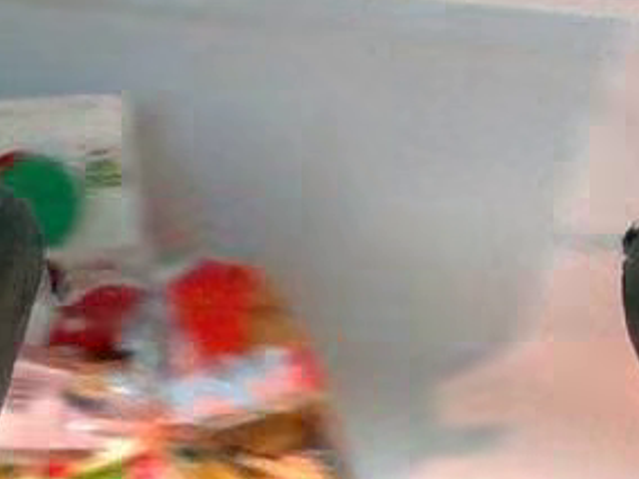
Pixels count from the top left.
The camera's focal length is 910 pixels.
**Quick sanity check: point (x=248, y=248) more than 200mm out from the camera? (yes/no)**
yes

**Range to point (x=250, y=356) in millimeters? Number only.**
279

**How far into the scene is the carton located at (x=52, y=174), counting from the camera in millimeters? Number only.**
287

